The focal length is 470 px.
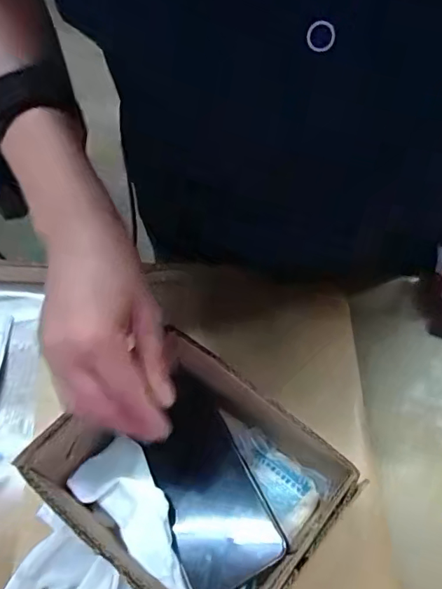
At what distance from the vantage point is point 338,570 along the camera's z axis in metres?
0.37

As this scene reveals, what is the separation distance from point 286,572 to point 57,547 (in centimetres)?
19.3

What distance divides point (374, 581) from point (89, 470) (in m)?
0.26

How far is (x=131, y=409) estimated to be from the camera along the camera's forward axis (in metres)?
0.30

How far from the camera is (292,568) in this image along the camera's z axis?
27.7 centimetres

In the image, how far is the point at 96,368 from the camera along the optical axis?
285mm

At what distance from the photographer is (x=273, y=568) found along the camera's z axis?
316 mm

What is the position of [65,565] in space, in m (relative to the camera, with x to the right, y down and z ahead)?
(-0.118, 0.213, 0.358)

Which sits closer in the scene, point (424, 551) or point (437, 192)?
point (424, 551)

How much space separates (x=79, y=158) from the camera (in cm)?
34.3

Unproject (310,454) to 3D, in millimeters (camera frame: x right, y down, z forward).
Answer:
(80, 143, 387)

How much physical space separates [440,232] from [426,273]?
1.81 inches

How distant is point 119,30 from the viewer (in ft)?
1.42

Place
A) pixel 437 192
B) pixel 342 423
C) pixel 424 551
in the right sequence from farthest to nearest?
pixel 437 192
pixel 342 423
pixel 424 551

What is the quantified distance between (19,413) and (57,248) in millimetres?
226

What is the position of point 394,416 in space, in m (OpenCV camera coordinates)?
(0.178, 0.127, 0.442)

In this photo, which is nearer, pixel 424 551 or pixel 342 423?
pixel 424 551

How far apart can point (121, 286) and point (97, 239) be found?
0.123 feet

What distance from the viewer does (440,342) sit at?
0.47 metres

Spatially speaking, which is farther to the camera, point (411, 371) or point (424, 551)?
point (411, 371)

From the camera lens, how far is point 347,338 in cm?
47.4

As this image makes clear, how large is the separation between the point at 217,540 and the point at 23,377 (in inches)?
10.64

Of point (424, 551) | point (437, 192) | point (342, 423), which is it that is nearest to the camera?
point (424, 551)
